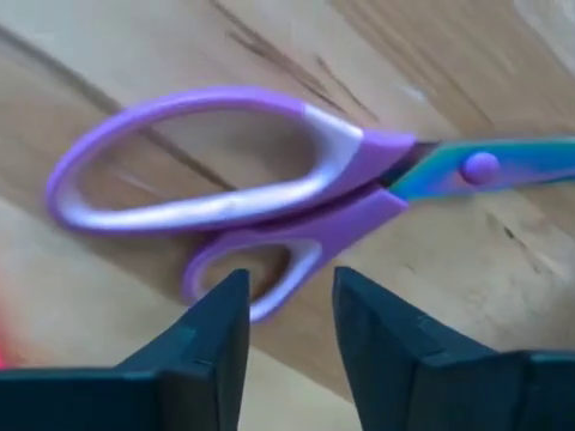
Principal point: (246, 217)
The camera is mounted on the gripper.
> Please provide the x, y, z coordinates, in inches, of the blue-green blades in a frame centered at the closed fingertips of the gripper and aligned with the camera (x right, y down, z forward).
(3.0, -1.4, 0.4)
